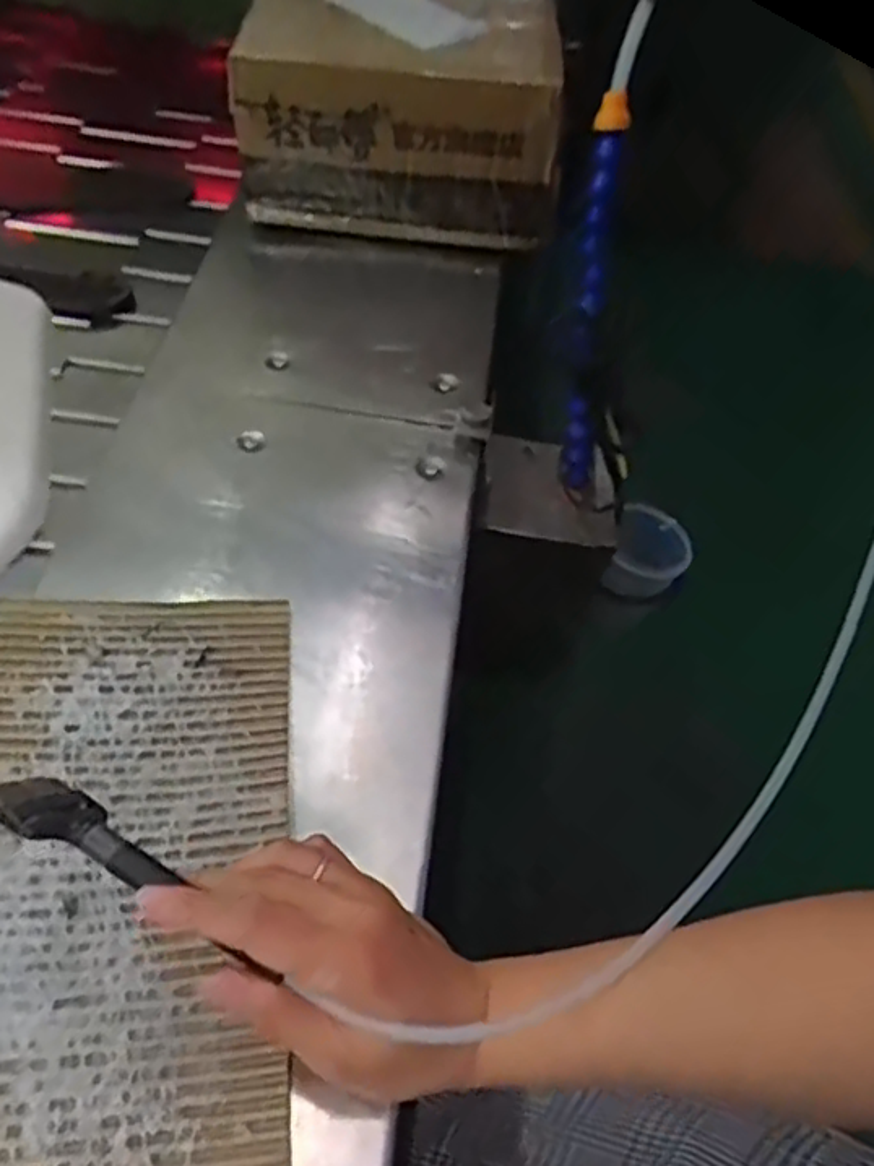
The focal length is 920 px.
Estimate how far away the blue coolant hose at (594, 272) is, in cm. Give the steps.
Endpoints: (610, 91), (571, 496)
Real size ≈ 26.1 cm
Apparent size = √((610 - 571)² + (496 - 91)²) = 407 px
Depth = focal length · real size / apparent size = 920 · 26.1 / 407 = 59.0 cm
